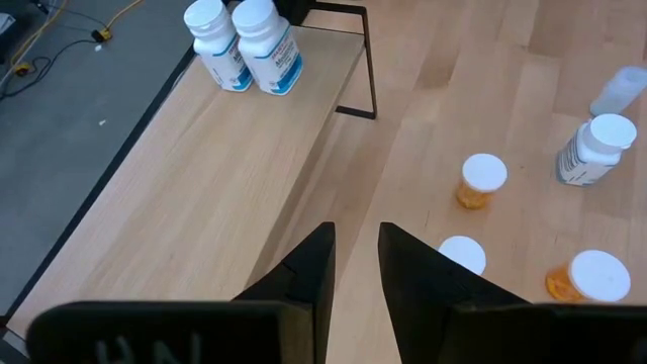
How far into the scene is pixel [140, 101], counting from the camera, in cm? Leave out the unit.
181.5
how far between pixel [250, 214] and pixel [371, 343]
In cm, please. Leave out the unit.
20.2
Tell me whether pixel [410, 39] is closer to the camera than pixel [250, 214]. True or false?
false
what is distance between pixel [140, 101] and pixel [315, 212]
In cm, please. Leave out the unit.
178.6
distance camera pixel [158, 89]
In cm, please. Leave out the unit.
182.8
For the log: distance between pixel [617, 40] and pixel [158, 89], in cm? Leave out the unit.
195.4
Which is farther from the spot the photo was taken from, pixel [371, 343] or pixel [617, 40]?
pixel [617, 40]
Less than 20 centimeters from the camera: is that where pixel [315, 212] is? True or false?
false
